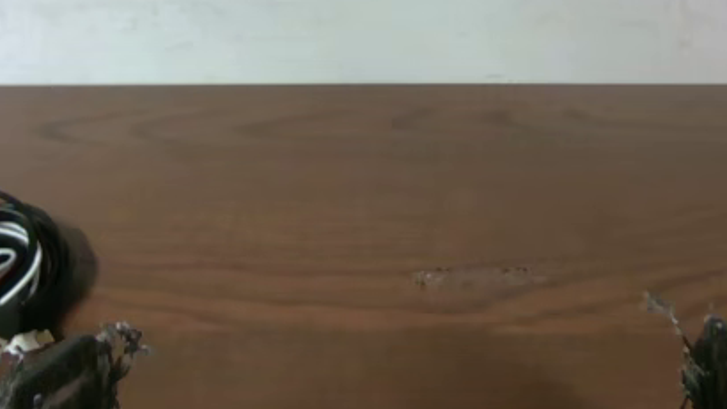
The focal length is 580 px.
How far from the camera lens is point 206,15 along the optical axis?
58.2 cm

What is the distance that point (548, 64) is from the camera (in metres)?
0.592

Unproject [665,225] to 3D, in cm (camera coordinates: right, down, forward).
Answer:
(21.2, 1.5, 39.5)

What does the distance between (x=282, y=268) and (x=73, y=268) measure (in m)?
0.135

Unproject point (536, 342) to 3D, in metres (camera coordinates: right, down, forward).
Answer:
(0.095, 0.075, 0.314)

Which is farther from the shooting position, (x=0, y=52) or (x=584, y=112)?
(x=0, y=52)

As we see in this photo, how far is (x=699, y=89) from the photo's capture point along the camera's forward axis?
0.585 m

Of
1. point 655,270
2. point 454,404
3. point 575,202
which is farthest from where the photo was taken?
point 575,202

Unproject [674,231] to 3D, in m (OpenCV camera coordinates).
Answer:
(0.215, 0.018, 0.389)

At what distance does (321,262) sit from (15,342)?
0.173 meters

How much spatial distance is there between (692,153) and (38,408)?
0.521 metres

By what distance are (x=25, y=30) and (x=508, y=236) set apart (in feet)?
1.766

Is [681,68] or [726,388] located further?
[681,68]

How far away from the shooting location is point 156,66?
0.617m

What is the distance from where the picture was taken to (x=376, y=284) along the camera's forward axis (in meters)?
0.357

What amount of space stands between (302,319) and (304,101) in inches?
11.70

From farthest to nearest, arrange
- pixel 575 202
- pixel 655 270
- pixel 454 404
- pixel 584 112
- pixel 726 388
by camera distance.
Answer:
pixel 584 112 → pixel 575 202 → pixel 655 270 → pixel 454 404 → pixel 726 388

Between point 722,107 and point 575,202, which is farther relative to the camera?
point 722,107

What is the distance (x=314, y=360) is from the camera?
311mm

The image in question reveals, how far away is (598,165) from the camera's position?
0.463 meters

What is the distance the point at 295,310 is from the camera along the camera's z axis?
0.341m

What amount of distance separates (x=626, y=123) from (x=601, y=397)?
1.055 ft

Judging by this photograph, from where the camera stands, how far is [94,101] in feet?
1.952
